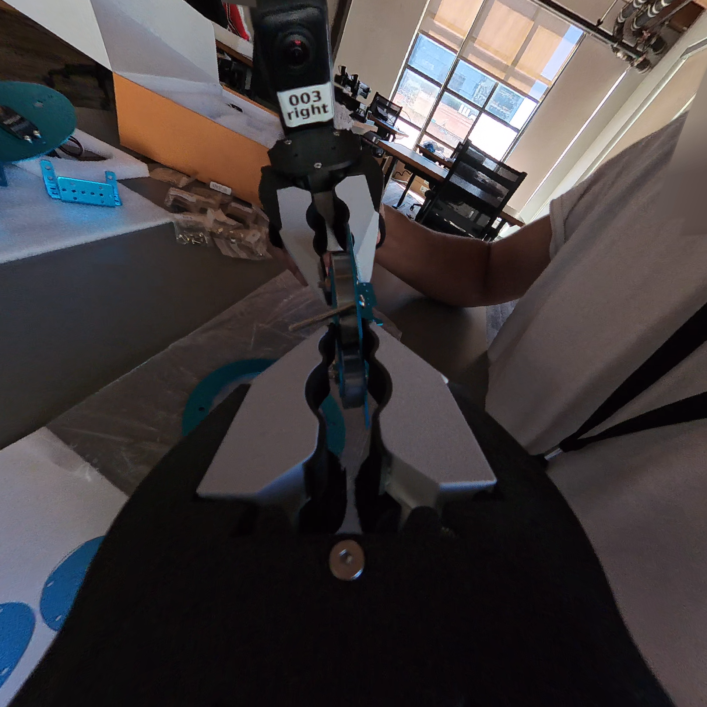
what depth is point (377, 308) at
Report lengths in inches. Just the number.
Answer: 16.4
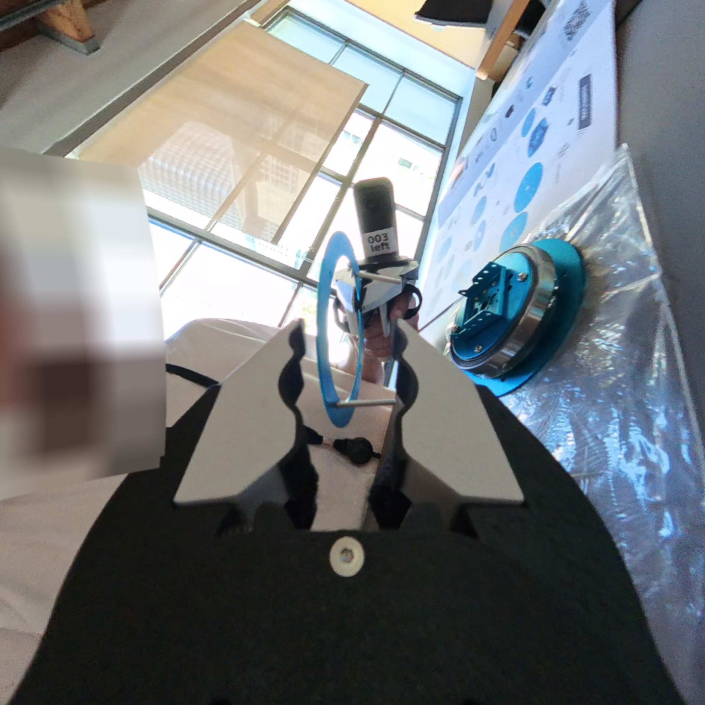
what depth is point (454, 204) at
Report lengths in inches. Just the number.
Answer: 18.4
